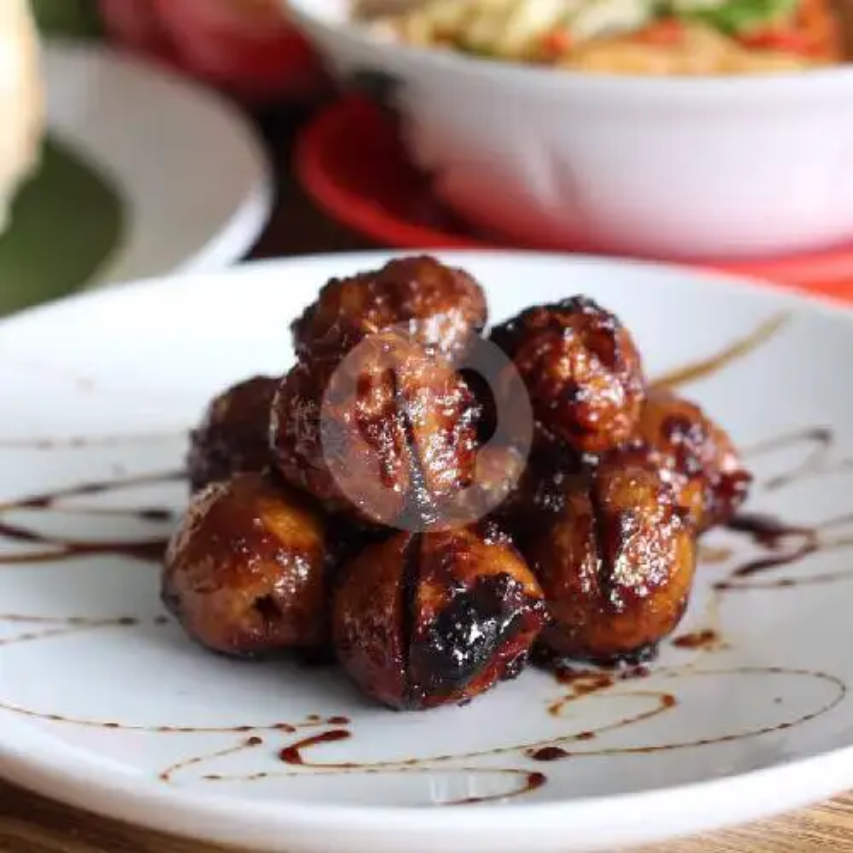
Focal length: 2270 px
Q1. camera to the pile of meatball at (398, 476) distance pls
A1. Roughly 46.0 centimeters

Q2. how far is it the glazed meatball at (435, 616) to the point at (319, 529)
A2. Roughly 3.9 centimeters

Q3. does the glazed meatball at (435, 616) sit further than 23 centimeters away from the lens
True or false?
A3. True

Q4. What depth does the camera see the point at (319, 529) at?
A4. Roughly 47.8 centimeters

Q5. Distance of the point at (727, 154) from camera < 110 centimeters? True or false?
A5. True

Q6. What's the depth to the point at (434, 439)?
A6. Roughly 46.1 centimeters

